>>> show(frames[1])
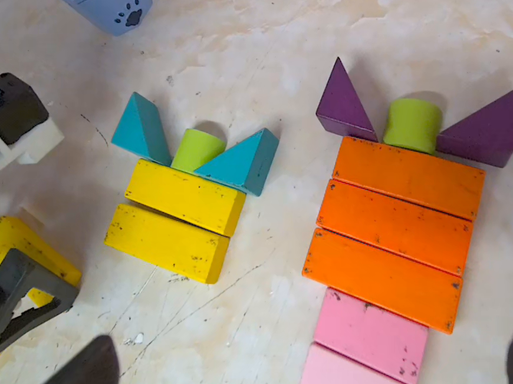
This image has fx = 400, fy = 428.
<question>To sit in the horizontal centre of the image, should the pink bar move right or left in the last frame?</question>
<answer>left</answer>
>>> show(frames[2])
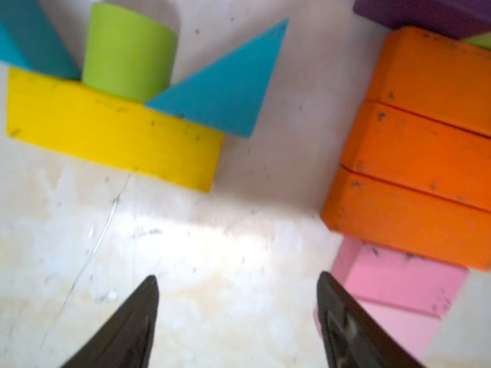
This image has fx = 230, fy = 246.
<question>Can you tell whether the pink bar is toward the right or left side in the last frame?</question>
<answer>right</answer>
